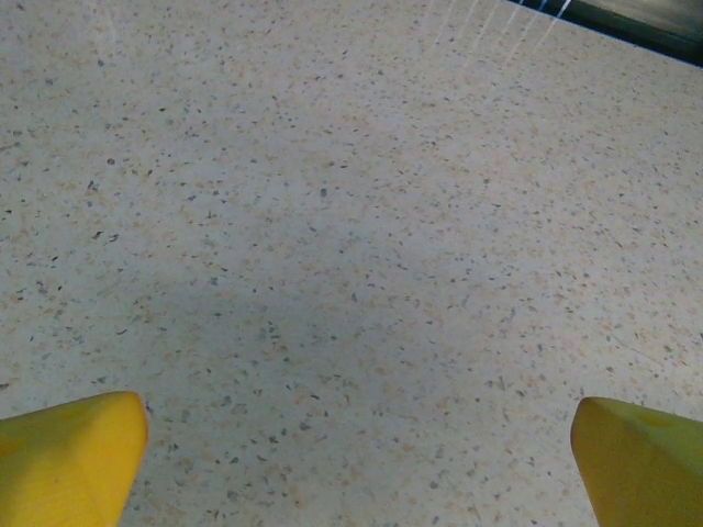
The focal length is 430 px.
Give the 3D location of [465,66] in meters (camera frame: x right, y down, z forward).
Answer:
(0.078, -0.135, 0.292)

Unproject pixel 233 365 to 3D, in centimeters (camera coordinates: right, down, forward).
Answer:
(-4.6, 4.0, 16.5)

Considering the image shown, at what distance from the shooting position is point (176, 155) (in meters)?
0.207

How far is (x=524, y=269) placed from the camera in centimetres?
21.8

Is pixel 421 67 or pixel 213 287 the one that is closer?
pixel 213 287

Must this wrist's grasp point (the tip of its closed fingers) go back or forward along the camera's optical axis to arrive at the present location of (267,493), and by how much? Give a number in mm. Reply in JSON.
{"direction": "forward", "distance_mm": 54}

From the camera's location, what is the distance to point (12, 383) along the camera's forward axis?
146mm

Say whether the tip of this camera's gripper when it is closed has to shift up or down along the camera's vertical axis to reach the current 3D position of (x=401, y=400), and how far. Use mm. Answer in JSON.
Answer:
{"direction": "down", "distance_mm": 21}

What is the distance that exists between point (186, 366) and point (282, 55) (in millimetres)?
192

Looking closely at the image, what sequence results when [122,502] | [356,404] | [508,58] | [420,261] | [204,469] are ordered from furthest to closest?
[508,58] → [420,261] → [356,404] → [204,469] → [122,502]

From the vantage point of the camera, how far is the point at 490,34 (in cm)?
31.9

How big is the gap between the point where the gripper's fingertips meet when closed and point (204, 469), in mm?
83

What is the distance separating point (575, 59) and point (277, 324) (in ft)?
1.026

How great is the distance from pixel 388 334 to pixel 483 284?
5.7 cm

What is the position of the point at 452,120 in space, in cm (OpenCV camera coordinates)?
(6.2, -8.8, 26.2)

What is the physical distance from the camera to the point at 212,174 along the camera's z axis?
20.6 cm

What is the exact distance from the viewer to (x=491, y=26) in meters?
0.325

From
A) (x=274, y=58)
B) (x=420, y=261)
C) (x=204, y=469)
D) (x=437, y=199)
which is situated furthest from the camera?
(x=274, y=58)

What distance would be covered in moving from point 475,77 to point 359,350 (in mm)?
213

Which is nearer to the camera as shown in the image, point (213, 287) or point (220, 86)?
point (213, 287)

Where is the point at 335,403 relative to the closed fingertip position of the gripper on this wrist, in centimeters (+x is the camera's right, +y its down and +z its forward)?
(-0.7, 2.1, 7.3)

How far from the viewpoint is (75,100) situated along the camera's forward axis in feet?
0.687

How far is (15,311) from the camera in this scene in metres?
0.158

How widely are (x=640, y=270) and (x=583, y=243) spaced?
35 mm

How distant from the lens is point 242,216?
7.79 inches

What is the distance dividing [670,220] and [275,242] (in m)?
0.242

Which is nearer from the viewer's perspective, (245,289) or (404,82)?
(245,289)
